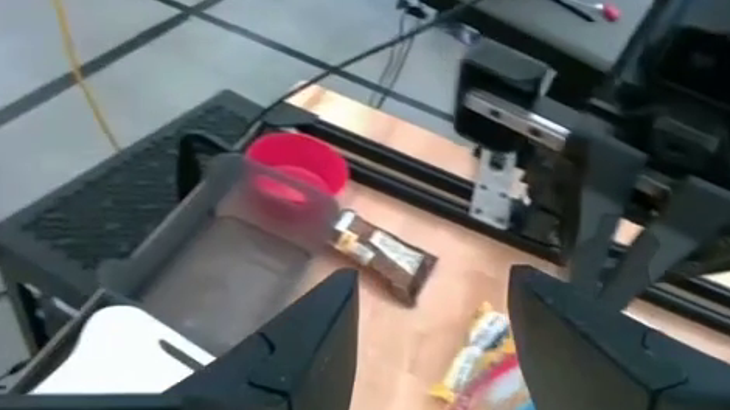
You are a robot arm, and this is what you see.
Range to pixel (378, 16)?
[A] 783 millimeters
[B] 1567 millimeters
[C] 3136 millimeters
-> [C] 3136 millimeters
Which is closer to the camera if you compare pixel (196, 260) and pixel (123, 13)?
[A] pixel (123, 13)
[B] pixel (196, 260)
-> [B] pixel (196, 260)
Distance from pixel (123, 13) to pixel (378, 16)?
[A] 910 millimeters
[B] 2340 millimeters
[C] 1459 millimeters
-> [C] 1459 millimeters
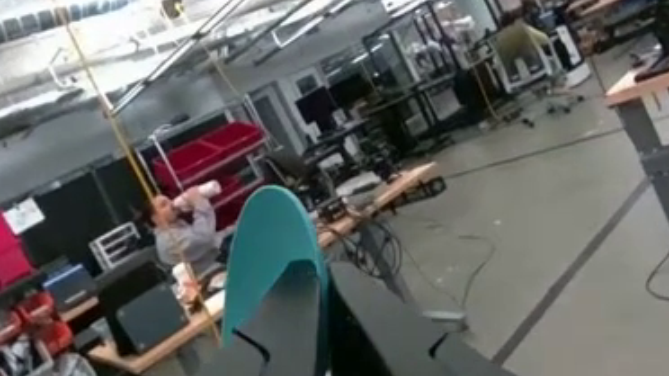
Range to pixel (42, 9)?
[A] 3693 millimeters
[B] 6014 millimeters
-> [A] 3693 millimeters
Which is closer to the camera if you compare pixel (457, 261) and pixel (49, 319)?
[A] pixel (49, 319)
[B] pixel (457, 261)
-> [A] pixel (49, 319)
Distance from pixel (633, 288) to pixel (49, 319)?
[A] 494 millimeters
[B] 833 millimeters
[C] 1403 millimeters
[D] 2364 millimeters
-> [D] 2364 millimeters
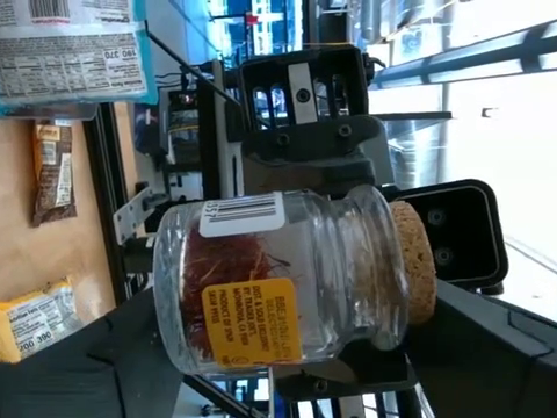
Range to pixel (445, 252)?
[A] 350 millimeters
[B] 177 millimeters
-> [B] 177 millimeters
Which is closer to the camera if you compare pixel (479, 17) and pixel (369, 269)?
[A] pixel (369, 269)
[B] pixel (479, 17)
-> [A] pixel (369, 269)
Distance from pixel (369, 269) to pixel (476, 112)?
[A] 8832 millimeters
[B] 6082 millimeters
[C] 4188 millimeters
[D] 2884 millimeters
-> [C] 4188 millimeters
